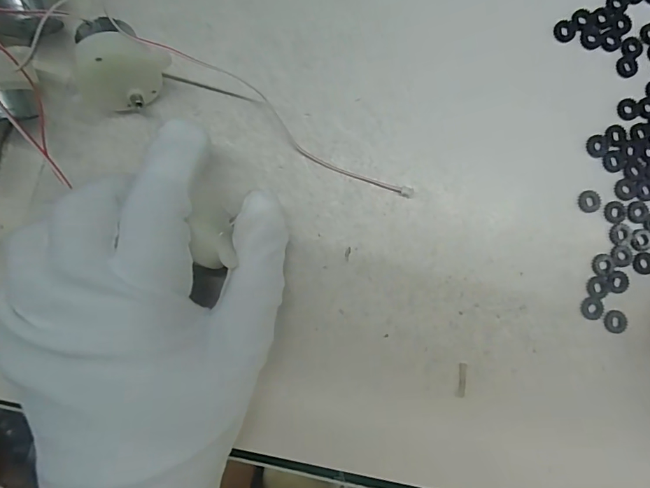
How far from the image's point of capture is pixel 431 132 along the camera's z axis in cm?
19.3

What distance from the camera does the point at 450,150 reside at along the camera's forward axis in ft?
0.635

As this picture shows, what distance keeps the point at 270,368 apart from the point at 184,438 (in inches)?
1.94

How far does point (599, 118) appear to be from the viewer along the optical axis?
0.639ft

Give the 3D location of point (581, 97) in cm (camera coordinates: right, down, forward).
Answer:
(12.8, -7.3, 19.5)

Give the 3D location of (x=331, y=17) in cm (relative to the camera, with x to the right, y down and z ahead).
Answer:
(0.3, -11.0, 19.3)

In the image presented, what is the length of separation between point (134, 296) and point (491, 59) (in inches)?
7.52

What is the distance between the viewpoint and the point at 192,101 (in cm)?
19.1

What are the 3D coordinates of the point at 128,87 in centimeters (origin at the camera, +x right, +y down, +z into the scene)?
(-8.4, -6.7, 17.5)

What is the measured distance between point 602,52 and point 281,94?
0.162m

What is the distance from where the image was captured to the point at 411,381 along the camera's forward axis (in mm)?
189

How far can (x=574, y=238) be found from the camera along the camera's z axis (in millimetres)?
194

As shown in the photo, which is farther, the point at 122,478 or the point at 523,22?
the point at 523,22

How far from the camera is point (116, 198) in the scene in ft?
0.496

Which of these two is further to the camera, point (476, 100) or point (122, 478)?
point (476, 100)

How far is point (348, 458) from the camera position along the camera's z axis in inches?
7.41

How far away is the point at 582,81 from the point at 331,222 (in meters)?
0.143

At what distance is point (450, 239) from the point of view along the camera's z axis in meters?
0.193

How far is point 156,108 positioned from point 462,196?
15.1cm

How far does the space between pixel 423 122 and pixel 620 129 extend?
98mm

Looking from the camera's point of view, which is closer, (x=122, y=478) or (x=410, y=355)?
(x=122, y=478)
